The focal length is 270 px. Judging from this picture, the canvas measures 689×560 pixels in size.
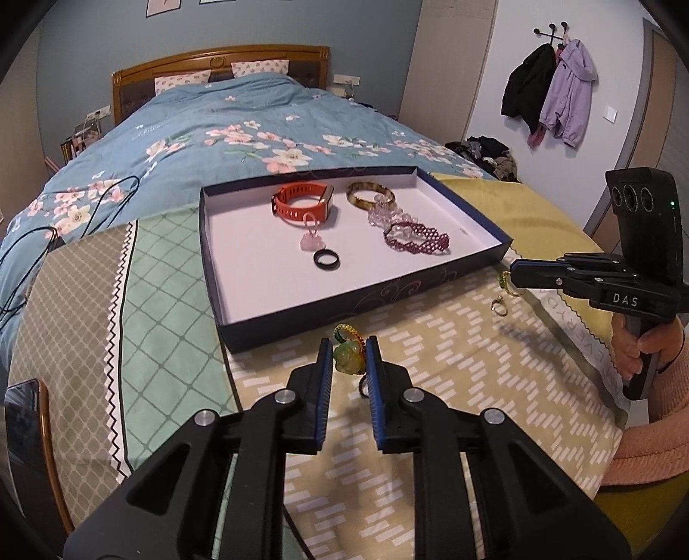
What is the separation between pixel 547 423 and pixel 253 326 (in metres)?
0.230

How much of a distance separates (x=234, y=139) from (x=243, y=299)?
568mm

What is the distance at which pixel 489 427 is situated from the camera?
6.2 cm

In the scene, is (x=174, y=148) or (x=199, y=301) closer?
(x=199, y=301)

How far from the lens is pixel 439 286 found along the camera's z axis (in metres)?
0.233

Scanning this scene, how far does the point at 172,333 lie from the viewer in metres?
0.157

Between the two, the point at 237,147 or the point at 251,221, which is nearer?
the point at 251,221

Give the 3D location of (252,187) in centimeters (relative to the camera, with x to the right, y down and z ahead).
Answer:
(-10.7, -10.1, 27.3)

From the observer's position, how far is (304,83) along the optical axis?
1.713 m

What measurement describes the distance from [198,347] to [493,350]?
0.223m

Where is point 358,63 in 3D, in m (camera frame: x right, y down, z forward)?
(0.105, -1.963, 1.842)

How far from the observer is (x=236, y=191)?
0.265 m

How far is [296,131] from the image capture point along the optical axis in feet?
2.712

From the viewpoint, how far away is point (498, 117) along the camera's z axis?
1439mm

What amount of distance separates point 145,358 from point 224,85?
6.352ft

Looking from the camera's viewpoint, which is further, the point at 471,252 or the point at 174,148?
the point at 174,148

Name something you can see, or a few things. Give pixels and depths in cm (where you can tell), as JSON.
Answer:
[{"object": "black ring", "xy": [326, 259]}, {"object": "small green-and-gold ring", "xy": [505, 284]}, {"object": "purple beaded bracelet", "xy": [418, 241]}, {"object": "green flower pendant", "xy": [347, 361], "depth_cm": 12.4}, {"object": "orange watch", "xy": [302, 205]}, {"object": "amber bangle", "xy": [368, 194]}]

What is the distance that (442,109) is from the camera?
187.6cm
